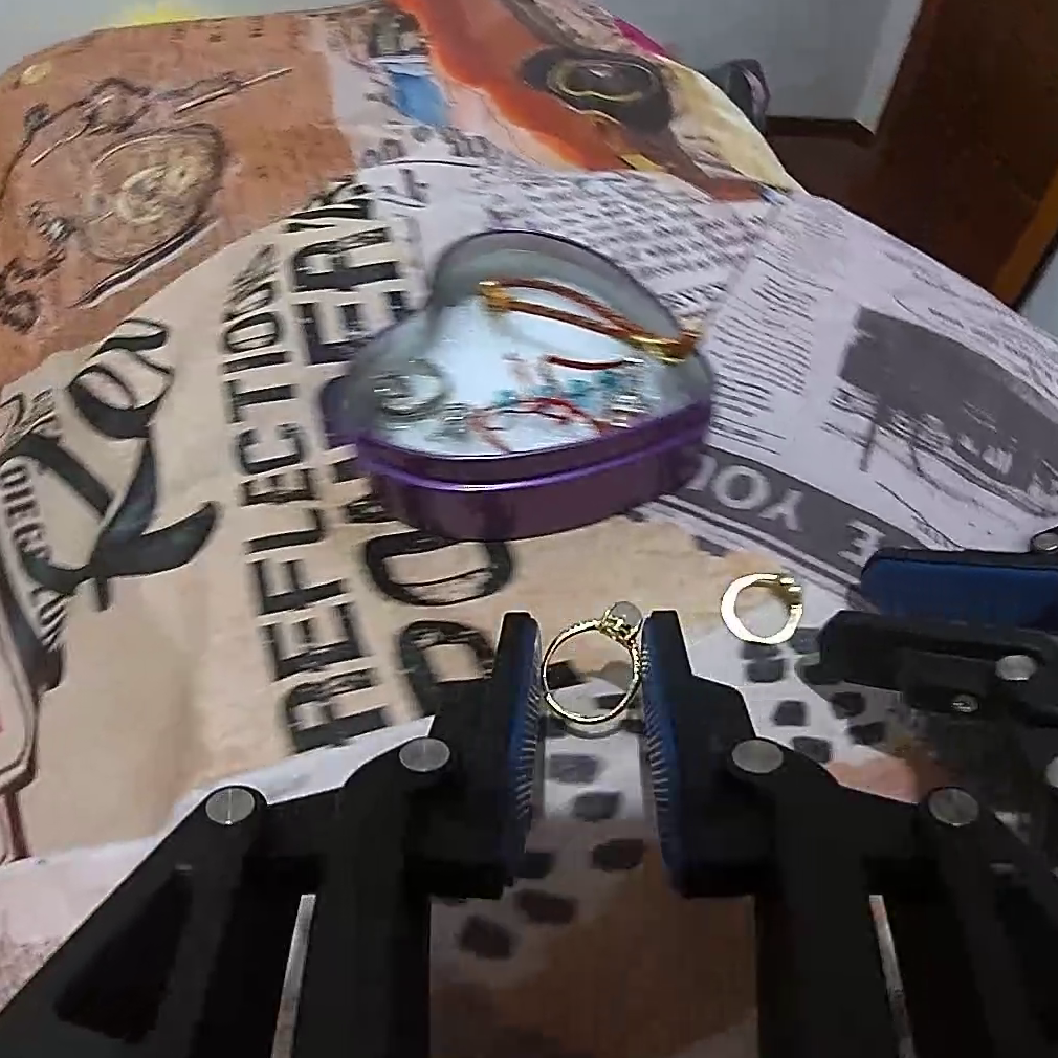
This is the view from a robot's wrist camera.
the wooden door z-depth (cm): 107
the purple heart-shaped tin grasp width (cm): 9
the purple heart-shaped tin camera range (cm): 16
